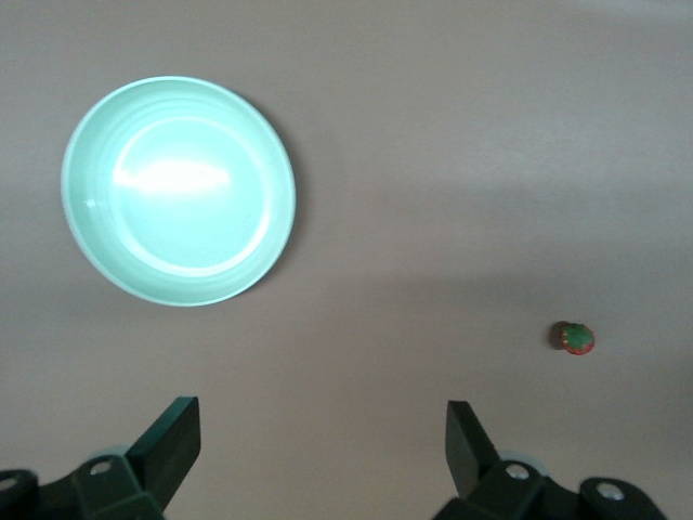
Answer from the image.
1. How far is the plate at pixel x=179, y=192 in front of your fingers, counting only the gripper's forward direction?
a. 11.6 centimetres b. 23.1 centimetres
b
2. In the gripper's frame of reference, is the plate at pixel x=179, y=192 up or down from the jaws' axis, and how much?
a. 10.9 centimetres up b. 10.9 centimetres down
a
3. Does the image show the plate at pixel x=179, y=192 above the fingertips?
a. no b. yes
b
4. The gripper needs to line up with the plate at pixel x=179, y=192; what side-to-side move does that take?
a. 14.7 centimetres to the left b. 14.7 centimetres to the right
a
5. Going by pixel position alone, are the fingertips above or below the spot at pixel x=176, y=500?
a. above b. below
a
